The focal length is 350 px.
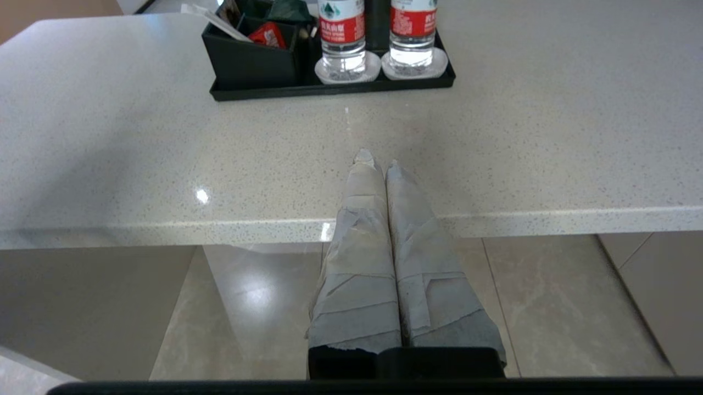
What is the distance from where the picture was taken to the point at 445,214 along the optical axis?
0.349m

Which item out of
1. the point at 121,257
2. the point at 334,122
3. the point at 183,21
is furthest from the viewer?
the point at 121,257

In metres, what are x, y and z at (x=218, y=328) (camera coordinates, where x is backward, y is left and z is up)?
(-1.167, 0.440, -0.426)

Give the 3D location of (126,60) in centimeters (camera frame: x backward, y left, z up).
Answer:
(-58.6, 37.6, 23.4)

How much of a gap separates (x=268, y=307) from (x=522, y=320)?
2.712 ft

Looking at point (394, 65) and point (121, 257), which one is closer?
point (394, 65)

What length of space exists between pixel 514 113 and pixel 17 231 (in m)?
0.587

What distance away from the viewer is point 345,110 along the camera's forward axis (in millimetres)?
475

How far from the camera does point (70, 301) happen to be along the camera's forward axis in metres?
0.814

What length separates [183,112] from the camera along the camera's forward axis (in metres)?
0.481

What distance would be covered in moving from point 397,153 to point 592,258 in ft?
3.852

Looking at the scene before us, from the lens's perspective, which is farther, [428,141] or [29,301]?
[29,301]

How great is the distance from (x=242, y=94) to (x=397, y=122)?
21.8 cm

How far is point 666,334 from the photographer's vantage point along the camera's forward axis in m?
0.969

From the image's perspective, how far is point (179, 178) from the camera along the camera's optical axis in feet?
1.319

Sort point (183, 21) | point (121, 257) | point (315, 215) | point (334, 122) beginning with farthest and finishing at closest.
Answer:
point (121, 257), point (183, 21), point (334, 122), point (315, 215)

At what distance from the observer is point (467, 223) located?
352 mm

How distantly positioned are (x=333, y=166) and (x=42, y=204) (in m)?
0.321

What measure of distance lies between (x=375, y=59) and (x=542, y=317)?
1012mm

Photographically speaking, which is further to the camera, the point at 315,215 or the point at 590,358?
the point at 590,358

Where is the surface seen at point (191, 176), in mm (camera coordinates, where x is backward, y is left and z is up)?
(-403, 183, 27)

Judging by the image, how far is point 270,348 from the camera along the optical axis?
43.99 inches

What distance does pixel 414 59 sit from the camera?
492mm
